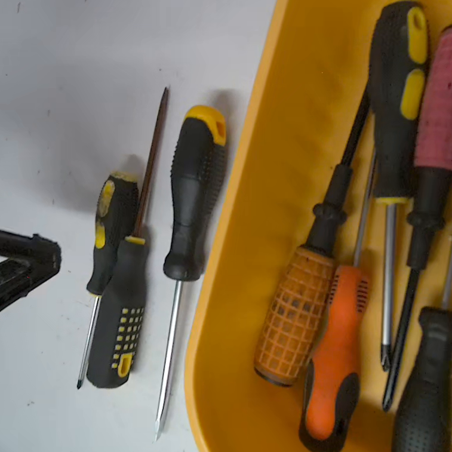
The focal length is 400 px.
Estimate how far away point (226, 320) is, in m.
0.18
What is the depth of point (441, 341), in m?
0.17
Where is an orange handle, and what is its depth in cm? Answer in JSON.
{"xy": [332, 374], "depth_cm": 18.1}
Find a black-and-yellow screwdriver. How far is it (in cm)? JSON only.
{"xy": [117, 323], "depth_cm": 25.3}
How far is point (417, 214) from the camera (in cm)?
17.6
